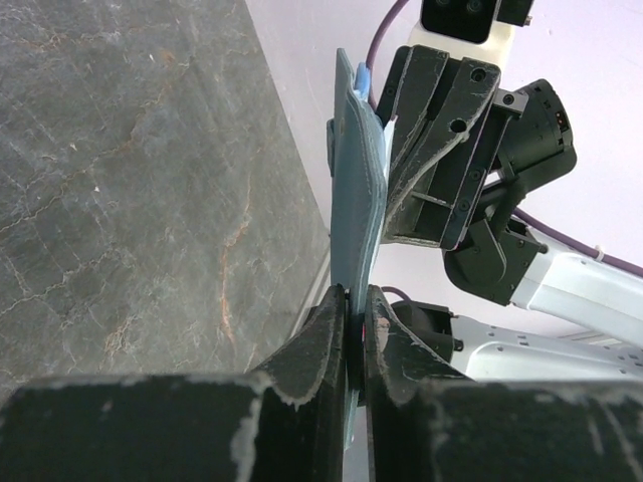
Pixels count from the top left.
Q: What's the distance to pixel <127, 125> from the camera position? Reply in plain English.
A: Estimated at 28.5 cm.
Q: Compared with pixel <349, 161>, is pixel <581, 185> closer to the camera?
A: no
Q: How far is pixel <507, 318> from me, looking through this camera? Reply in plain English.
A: The depth is 70.0 cm.
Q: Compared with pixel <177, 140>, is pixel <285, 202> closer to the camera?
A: no
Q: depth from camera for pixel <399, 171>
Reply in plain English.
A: Pixel <399, 171> sits about 19.0 cm away.
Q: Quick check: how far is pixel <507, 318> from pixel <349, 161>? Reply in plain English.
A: I'd say 66.0 cm.
